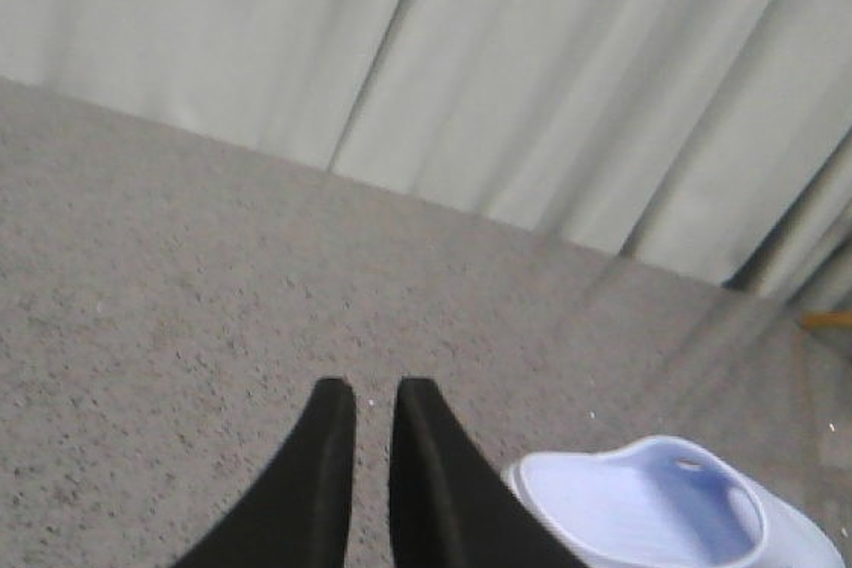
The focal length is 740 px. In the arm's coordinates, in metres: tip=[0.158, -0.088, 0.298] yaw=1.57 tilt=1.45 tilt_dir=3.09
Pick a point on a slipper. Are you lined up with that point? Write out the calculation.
Slipper: pixel (682, 523)
Spot straight below the gripper: below the picture
Gap right in the picture ≈ 0.294 m
Gap up in the picture ≈ 0.230 m
Picture right, in the arm's axes = (cos(yaw), sin(yaw)) = (cos(1.57), sin(1.57)) = (0.001, 1.000)
Picture up, in the arm's axes = (-sin(yaw), cos(yaw)) = (-1.000, 0.001)
Move = gap right · picture right + gap up · picture up = 0.294 · (0.001, 1.000) + 0.230 · (-1.000, 0.001) = (-0.230, 0.294) m
Goal = tip + move = (0.158, -0.088) + (-0.230, 0.294) = (-0.072, 0.206) m
Distance to move = √((-0.230)² + 0.294²) = 0.373 m
Lined up (within 0.02 m)? 0.373 ≥ 0.02, so no
